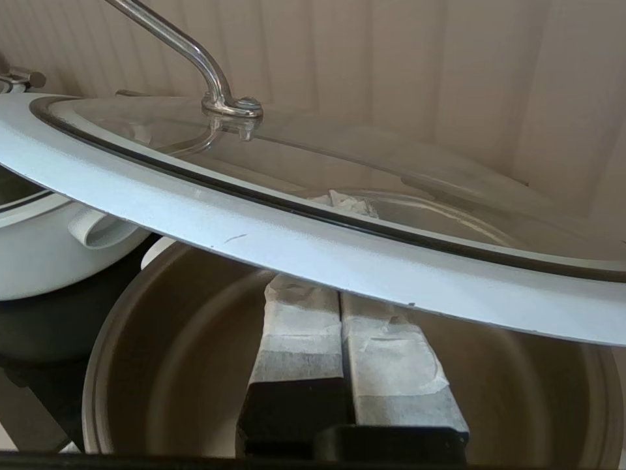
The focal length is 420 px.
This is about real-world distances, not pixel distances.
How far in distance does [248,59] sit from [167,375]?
38.4 centimetres

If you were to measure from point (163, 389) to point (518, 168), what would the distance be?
36.3cm

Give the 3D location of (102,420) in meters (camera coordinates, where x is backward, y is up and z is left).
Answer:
(-0.235, -0.107, 0.121)

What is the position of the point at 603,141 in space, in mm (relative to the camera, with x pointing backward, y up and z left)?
(-339, 74, -230)

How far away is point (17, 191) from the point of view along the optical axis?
1.820ft

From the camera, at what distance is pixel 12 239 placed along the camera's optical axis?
431 mm

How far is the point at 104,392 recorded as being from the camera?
254 mm

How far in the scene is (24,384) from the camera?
0.390m

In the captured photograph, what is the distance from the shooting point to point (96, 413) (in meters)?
0.239

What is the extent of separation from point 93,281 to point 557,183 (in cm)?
51.9

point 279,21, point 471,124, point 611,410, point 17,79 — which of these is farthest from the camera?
point 17,79

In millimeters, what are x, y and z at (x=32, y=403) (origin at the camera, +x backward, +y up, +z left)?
(-372, -155, 257)

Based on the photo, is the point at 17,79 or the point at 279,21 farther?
the point at 17,79

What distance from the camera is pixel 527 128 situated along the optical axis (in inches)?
14.49

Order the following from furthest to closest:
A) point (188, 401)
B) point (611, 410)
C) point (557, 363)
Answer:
point (188, 401)
point (557, 363)
point (611, 410)

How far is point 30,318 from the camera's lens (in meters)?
0.464

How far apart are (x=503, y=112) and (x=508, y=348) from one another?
0.201 metres

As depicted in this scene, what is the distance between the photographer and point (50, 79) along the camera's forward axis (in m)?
0.892

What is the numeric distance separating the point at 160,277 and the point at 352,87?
28.1 cm

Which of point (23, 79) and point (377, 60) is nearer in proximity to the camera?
point (377, 60)

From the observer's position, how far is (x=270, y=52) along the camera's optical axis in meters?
0.497

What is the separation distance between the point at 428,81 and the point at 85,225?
38.1 centimetres
